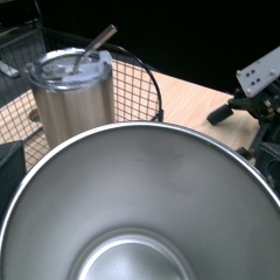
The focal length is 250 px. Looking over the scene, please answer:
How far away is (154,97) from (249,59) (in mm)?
586

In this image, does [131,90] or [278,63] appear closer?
[278,63]

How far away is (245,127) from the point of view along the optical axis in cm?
45.9

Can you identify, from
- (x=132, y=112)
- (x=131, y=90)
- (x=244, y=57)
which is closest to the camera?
(x=132, y=112)

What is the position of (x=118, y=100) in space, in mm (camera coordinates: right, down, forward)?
(-44, -78, 508)

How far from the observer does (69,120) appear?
0.826 feet

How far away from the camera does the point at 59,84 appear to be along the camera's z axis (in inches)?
9.13

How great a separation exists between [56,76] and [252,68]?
0.827 ft

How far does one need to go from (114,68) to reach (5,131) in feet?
0.95

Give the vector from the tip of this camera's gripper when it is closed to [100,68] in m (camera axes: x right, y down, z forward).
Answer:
(-0.039, -0.079, 0.135)

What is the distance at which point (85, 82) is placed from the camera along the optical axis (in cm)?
23.7

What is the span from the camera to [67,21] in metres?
1.42

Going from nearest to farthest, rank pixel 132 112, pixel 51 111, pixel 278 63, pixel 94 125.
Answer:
pixel 51 111 < pixel 94 125 < pixel 278 63 < pixel 132 112

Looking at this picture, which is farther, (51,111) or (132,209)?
(51,111)

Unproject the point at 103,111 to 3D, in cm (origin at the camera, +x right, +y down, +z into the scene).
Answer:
(-3.9, -3.0, 26.5)

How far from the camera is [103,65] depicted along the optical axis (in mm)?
250

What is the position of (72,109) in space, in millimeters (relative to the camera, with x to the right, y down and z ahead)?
(-66, -30, 242)

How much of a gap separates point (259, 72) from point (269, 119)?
67 millimetres

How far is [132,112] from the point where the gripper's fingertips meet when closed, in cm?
37.4

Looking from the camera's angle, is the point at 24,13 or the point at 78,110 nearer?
the point at 78,110

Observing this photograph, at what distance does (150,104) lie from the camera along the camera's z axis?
0.50 meters

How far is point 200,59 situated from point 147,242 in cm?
104.5

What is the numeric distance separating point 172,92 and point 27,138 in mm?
297

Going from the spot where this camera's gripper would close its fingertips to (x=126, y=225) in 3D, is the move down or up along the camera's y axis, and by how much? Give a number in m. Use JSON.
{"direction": "down", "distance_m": 0.027}

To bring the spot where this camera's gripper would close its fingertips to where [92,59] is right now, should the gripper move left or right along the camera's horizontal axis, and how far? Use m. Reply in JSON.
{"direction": "left", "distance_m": 0.049}

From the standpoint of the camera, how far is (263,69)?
0.33 meters

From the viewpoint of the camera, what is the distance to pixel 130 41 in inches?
47.87
